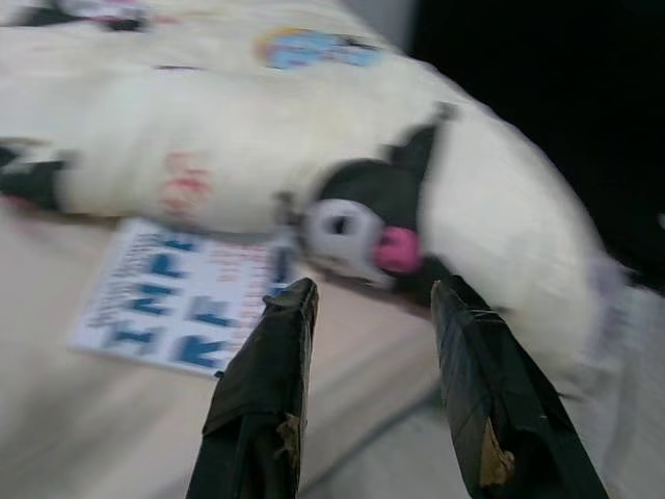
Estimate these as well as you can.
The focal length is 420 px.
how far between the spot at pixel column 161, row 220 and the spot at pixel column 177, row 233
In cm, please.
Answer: Looks like 2.0 centimetres.
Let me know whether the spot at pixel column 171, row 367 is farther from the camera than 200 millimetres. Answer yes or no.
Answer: Yes
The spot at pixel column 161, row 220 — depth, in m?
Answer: It's roughly 0.410 metres from the lens.
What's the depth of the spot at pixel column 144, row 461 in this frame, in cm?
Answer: Looks like 32.2 centimetres.
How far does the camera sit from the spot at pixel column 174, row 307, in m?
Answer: 0.382 metres.
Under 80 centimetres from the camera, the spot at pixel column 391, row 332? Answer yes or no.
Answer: Yes
